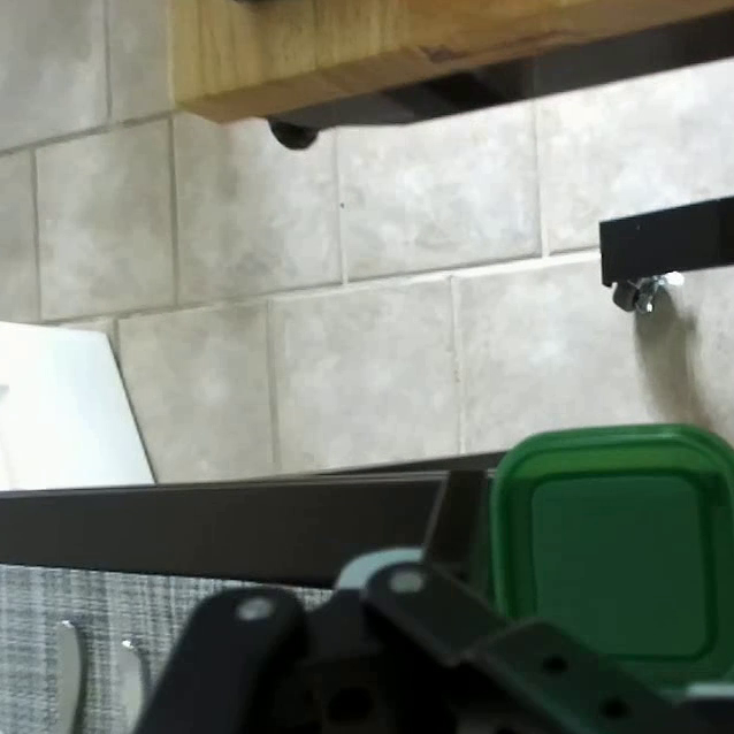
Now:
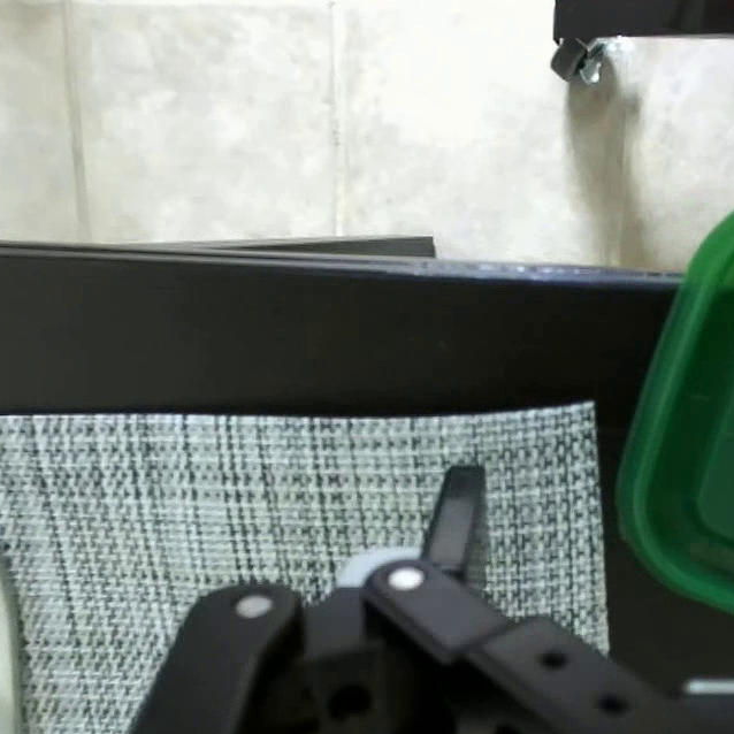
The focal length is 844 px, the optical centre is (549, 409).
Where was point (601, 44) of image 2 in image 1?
[648, 282]
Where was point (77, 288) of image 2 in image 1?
[126, 511]
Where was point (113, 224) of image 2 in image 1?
[297, 459]
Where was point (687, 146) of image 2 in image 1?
out of view
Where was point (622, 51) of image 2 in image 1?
[672, 283]
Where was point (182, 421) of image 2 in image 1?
[170, 580]
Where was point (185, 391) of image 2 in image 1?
[173, 563]
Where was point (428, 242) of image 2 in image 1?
hidden
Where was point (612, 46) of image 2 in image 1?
[661, 281]
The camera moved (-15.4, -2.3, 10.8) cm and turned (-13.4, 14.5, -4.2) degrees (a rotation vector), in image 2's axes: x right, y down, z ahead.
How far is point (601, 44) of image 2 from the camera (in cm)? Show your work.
Same point in image 1: (648, 282)
Lens distortion: small
Without the rotation = (648, 282) rotated by (13.4, -14.5, 4.2) degrees = (449, 68)
Parallax in x = 449 - 601 = -152 px
Pixels from centre = 449 - 549 = -100 px
Depth = (focal length * move right - pixels from centre * move ahead) / parallax = (844 * (-15.4) - (-100) * 10.8) / (-152) = (-12997.6 - (-1080)) / (-152) = -11917.6 / (-152) = 78.4 cm
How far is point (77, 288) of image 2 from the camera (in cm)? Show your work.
Same point in image 1: (126, 511)
Lens distortion: small
Without the rotation = (126, 511) rotated by (13.4, -14.5, 4.2) degrees = (-191, 266)
Parallax in x = -191 - 77 = -268 px
Pixels from centre = -191 - 549 = -740 px
Depth = (focal length * move right - pixels from centre * move ahead) / parallax = (844 * (-15.4) - (-740) * 10.8) / (-268) = (-12997.6 - (-7992)) / (-268) = -5005.6 / (-268) = 18.7 cm
